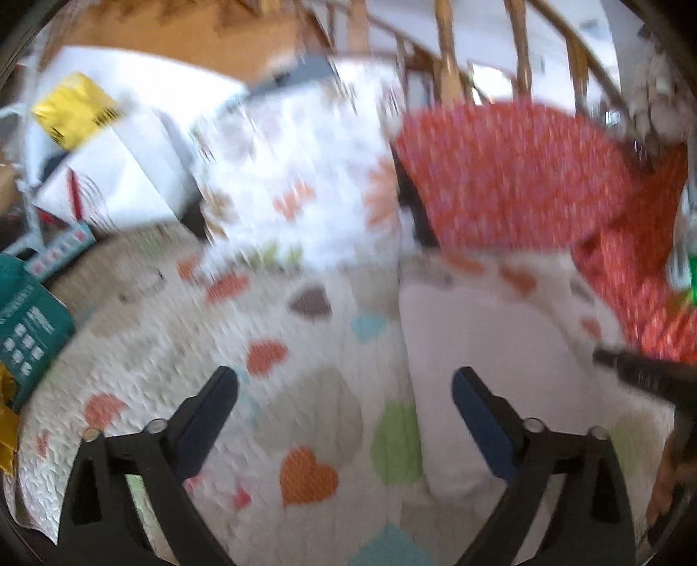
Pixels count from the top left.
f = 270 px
Input: Of the surface at (250, 90) and the surface at (385, 498), which lies nearer to the camera?
a: the surface at (385, 498) b: the surface at (250, 90)
Output: a
Input: Camera-to-surface at (410, 473) range?
a: 0.433 m b: 0.197 m
Output: b
Input: what is distance between the surface at (250, 90) and the surface at (260, 432)
a: 0.151 m b: 0.325 m c: 0.703 m d: 0.070 m
Output: c
